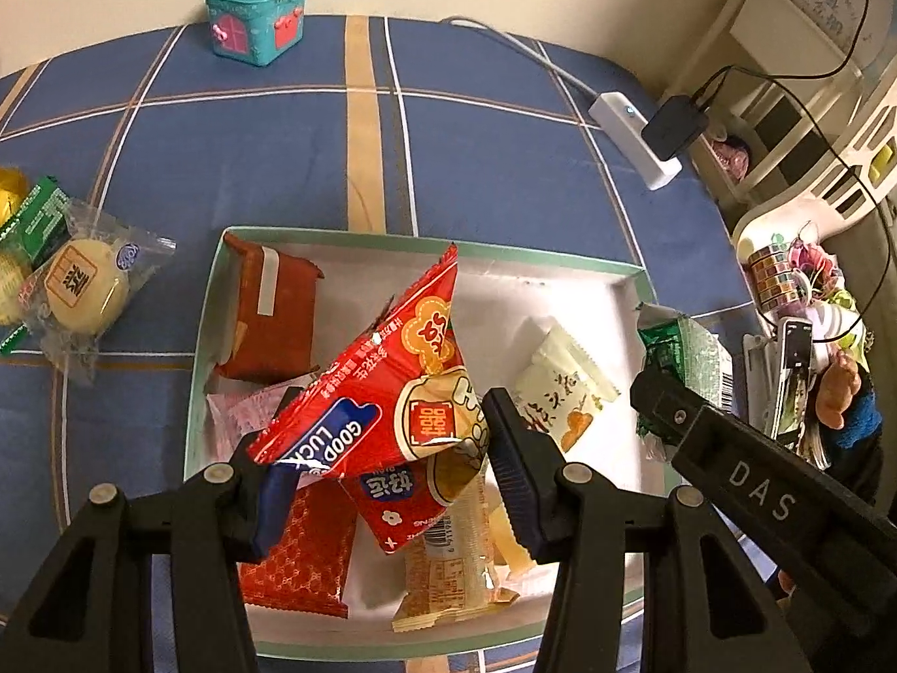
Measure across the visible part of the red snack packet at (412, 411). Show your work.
Physical size ~ 3.3 cm
Endpoints: (349, 347), (448, 447)
Size in pixels = sqrt((448 - 349)**2 + (447 - 347)**2) = 141 px
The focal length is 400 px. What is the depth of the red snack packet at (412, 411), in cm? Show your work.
Distance = focal length * physical size / size in pixels = 400 * 3.3 / 141 = 9.4 cm
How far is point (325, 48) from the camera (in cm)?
34.3
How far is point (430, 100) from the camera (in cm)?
32.6
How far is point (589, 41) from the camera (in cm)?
42.7
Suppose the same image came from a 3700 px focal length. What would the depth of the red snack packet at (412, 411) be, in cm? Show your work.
Distance = focal length * physical size / size in pixels = 3700 * 3.3 / 141 = 86.6 cm
